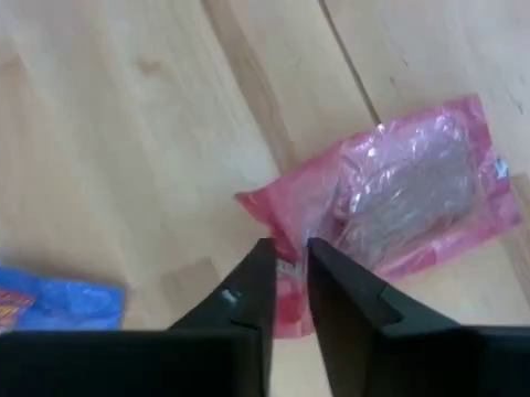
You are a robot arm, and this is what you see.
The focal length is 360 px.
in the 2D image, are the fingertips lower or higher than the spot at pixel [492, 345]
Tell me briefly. In the 2D image, the fingertips appear higher than the spot at pixel [492, 345].
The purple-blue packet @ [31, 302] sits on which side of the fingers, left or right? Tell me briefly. Hmm, left.
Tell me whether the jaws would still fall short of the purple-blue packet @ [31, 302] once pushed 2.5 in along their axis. No
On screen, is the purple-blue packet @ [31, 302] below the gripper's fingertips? Yes.
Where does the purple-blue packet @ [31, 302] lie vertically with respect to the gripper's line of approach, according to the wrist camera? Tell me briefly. About 1.8 in down.
